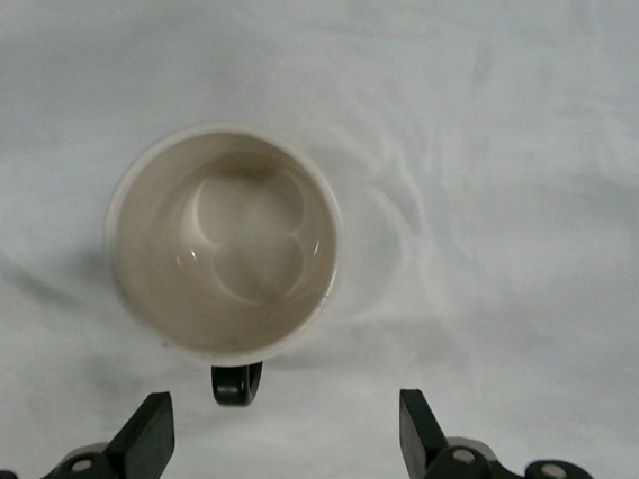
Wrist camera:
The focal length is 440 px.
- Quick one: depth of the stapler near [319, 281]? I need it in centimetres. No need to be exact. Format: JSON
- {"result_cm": null}
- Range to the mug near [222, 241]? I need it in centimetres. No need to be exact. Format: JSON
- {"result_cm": 24}
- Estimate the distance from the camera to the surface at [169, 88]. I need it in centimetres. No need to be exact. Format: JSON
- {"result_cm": 24}
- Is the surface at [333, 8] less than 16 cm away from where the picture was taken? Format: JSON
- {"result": false}
